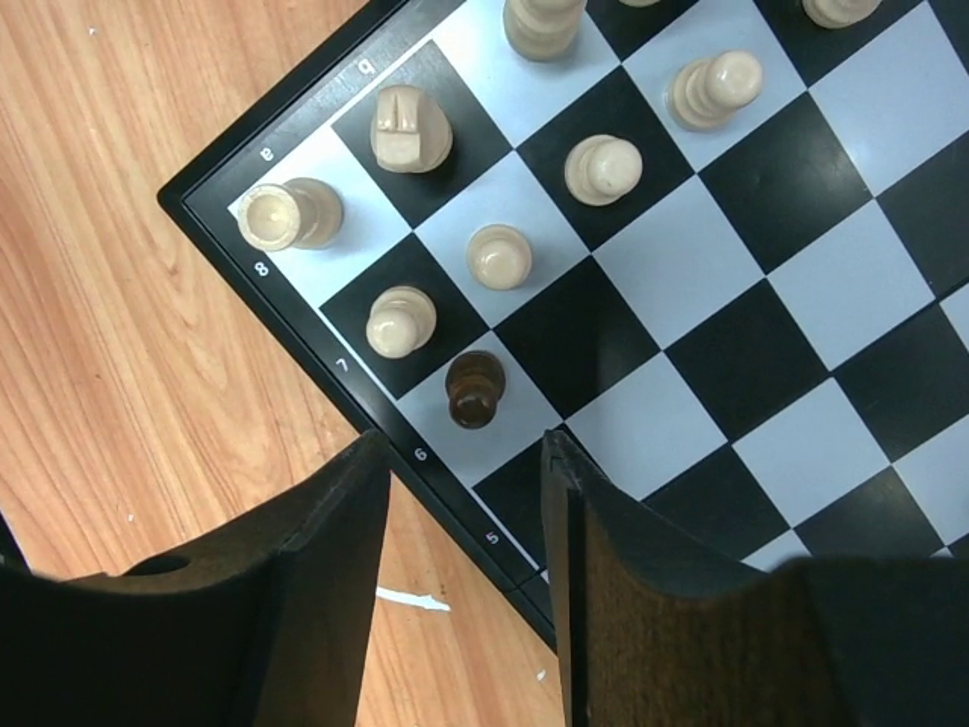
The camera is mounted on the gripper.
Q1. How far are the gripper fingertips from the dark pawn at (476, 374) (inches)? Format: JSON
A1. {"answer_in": 0.7}

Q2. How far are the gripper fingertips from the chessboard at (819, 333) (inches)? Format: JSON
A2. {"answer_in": 3.8}

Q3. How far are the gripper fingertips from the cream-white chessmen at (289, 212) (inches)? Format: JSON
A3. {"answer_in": 2.5}

